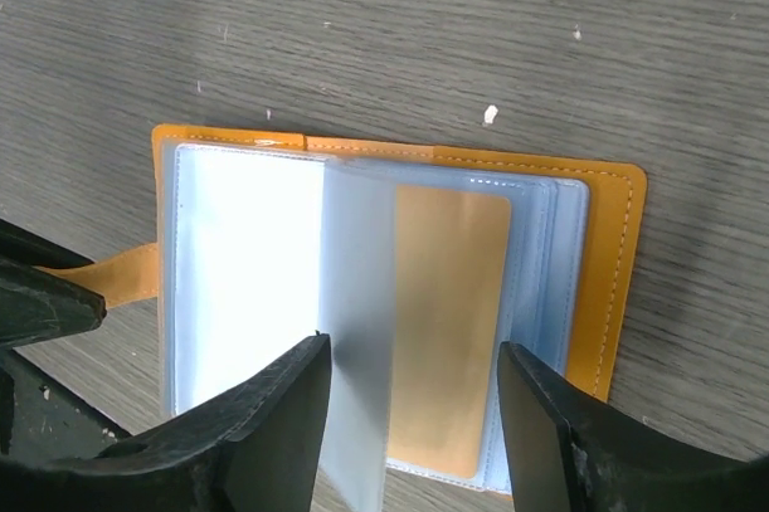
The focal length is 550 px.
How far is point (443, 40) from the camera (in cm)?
15.1
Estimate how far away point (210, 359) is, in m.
0.187
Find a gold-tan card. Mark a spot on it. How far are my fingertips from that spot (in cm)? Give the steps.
Where the fingertips would meet: at (408, 353), depth ≈ 14.9 cm
Gold-tan card: at (449, 327), depth ≈ 15.5 cm
Ahead = object depth - fingertip depth = 15.5 - 14.9 = 0.6 cm
Right of the fingertips ≈ 1.2 cm
Down from the fingertips ≈ -0.7 cm
Distance = √(ahead² + right² + down²) = √(0.6² + 1.2² + (-0.7)²) = 1.5 cm
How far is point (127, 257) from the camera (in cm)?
18.8
